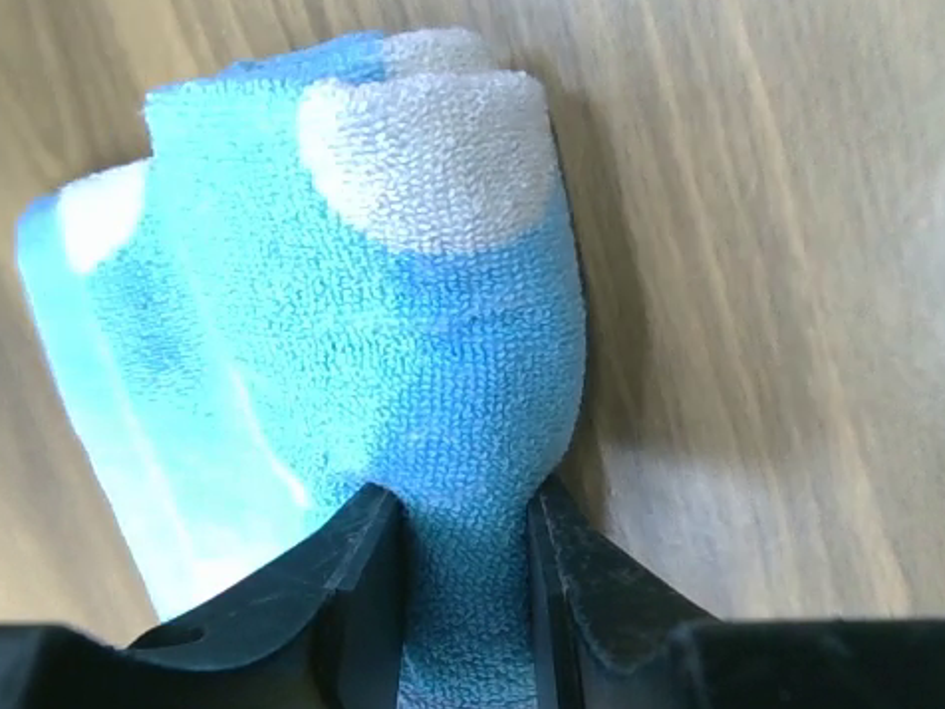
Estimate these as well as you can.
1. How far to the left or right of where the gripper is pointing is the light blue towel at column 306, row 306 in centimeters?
2.4 left
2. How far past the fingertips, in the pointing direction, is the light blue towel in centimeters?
0.6
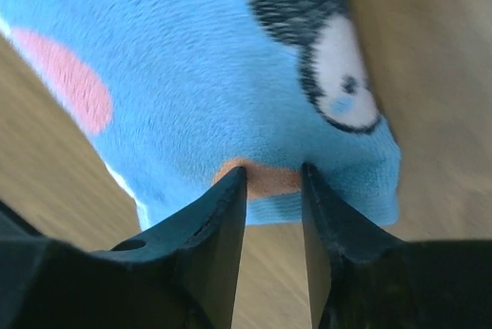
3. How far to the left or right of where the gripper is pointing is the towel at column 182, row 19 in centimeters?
2.9 left
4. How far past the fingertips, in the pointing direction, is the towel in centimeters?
2.6
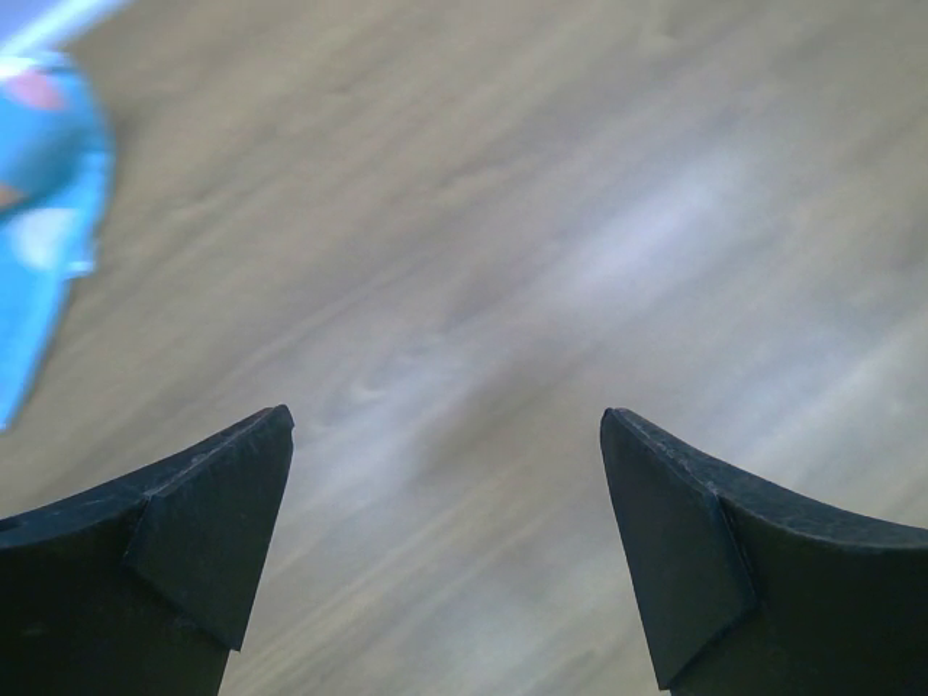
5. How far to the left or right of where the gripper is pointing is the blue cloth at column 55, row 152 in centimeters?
24.4 left
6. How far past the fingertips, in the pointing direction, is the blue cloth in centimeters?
23.0
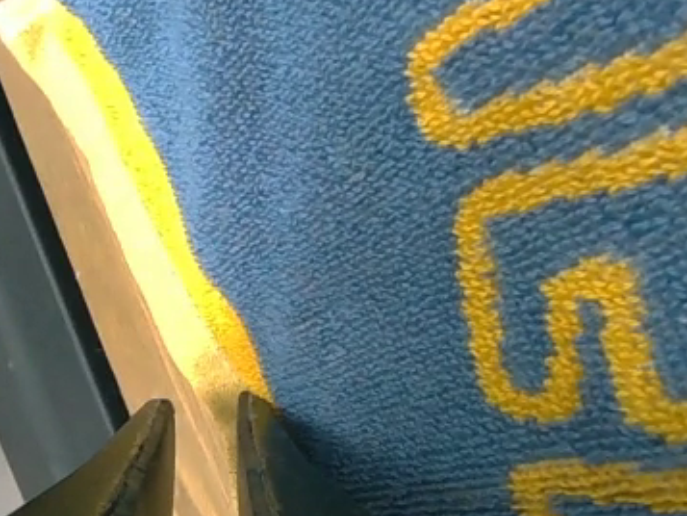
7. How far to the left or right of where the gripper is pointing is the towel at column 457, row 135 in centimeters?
3.1 right
